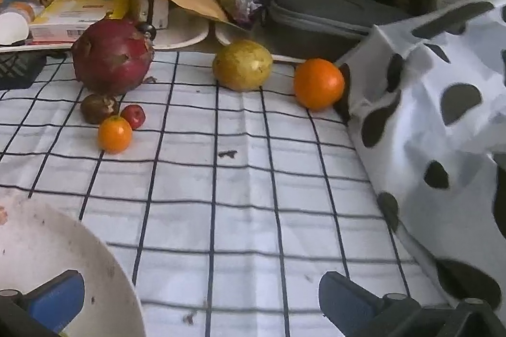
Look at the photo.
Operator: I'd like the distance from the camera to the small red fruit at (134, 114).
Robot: 11.8 in.
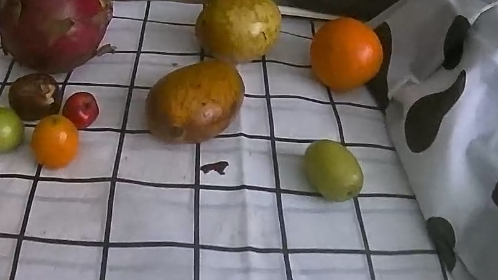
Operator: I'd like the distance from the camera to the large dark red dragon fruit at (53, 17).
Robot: 9.6 in.
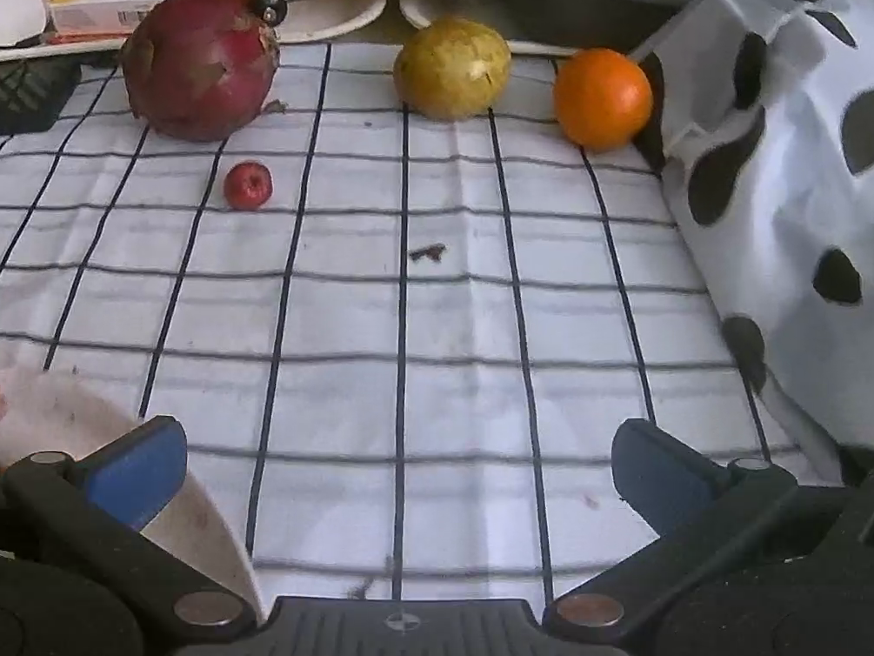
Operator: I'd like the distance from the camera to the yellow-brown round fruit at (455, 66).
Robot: 12.0 in.
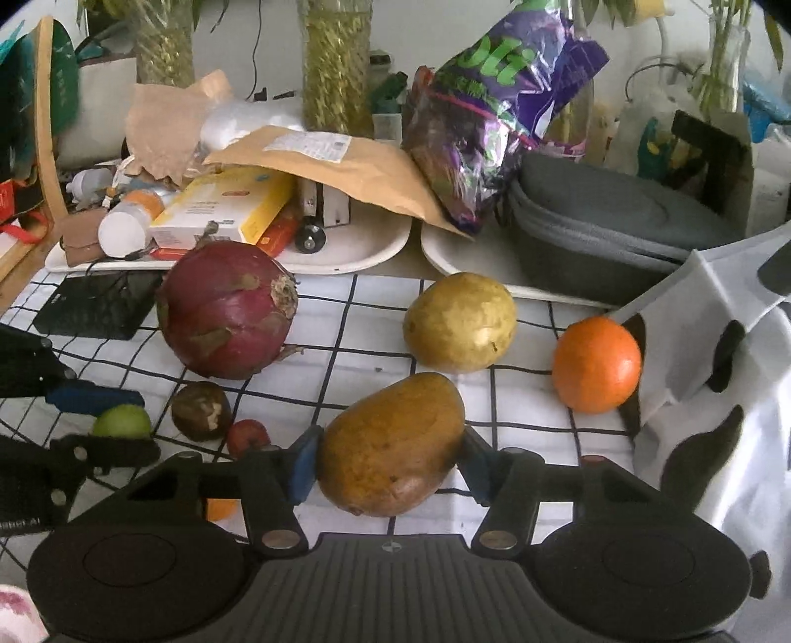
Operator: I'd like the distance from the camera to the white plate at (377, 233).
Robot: 11.4 in.
